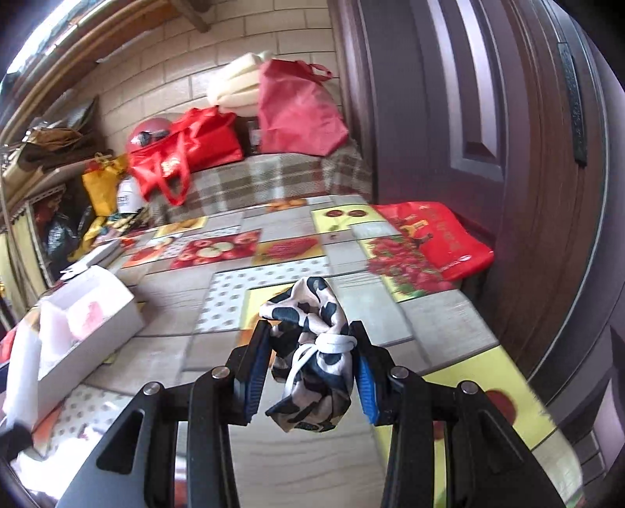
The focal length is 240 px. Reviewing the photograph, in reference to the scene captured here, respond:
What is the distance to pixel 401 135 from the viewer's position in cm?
60.1

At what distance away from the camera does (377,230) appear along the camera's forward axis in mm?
393

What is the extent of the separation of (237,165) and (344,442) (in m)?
0.719

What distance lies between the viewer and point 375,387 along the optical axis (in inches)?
2.86

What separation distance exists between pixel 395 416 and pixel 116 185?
1.163m

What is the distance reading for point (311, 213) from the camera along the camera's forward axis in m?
0.501

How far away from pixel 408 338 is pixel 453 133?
588mm

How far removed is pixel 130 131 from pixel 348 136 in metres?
1.063

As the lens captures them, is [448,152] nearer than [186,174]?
Yes

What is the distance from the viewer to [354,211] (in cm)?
47.9

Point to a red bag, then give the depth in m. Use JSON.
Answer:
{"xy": [434, 238], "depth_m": 0.543}

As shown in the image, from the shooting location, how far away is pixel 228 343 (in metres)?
0.218

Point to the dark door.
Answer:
(508, 117)

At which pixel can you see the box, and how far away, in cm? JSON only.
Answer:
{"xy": [113, 313], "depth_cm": 20.4}

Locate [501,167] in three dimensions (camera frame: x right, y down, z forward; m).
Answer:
(0.401, -0.203, 0.352)

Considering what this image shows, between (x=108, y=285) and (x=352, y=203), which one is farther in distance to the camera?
(x=352, y=203)

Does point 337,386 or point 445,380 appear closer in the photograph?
point 337,386

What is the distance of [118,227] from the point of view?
743 millimetres

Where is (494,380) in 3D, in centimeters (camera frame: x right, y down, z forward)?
(14.4, 8.9, 13.0)

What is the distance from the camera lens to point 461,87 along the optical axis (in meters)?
0.382
